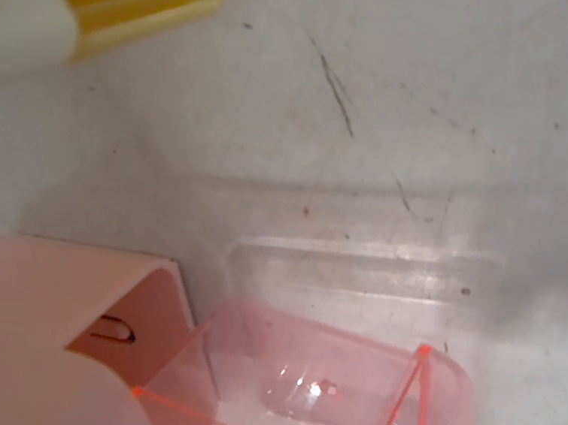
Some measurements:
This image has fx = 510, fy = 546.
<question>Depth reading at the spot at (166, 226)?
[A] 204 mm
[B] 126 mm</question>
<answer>B</answer>
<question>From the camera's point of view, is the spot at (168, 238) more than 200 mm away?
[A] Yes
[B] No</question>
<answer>B</answer>
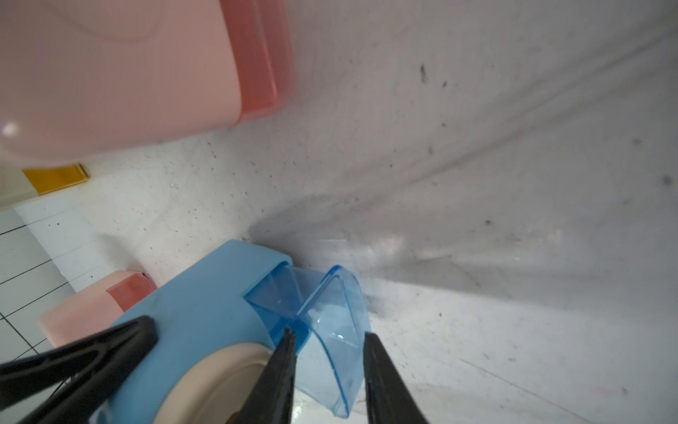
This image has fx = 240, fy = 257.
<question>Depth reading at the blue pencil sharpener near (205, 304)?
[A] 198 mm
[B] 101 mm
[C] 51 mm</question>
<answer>B</answer>
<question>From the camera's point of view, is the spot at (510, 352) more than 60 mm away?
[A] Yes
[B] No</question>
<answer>A</answer>
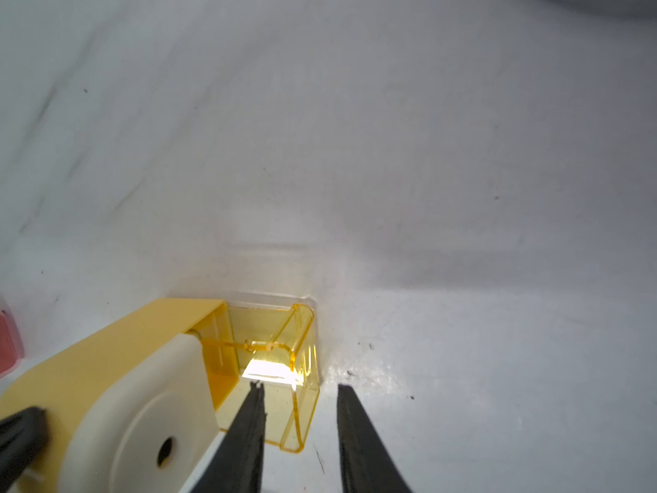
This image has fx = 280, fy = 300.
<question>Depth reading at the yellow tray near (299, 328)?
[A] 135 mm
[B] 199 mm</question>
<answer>A</answer>
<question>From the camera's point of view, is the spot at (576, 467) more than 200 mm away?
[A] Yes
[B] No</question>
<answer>B</answer>
